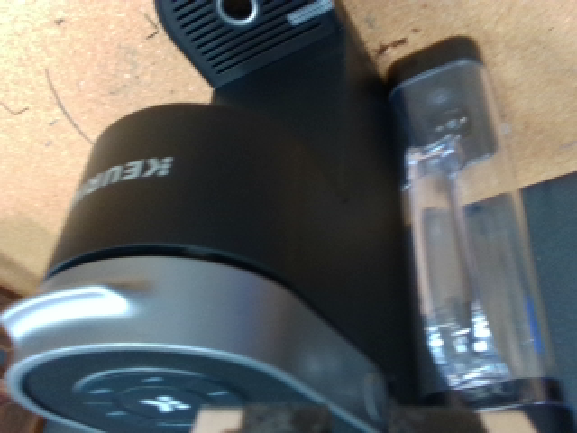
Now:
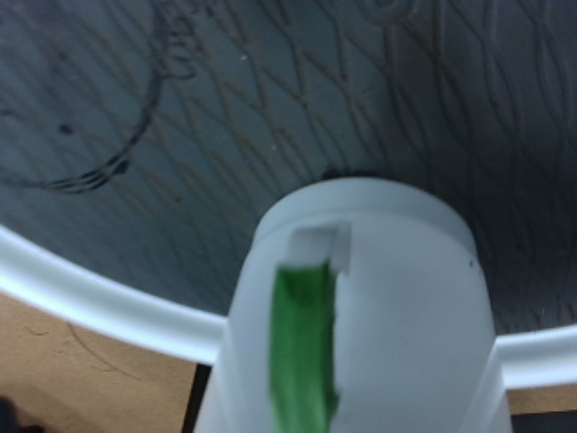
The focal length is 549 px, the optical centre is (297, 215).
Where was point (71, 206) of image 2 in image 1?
out of view
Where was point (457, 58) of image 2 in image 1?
out of view
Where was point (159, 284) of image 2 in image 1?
out of view
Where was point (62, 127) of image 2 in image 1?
out of view
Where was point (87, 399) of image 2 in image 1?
hidden
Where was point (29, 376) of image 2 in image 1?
[17, 199]
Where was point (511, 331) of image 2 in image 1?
out of view
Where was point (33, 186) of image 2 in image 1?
out of view
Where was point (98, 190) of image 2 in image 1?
out of view
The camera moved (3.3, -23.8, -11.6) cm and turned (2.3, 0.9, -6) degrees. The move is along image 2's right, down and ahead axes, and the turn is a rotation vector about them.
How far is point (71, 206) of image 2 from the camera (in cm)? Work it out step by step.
Same point in image 1: out of view, so can't triangulate
Estimated depth ≈ 16.0 cm
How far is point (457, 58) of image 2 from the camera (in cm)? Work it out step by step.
Same point in image 1: out of view, so can't triangulate
Estimated depth ≈ 11.2 cm
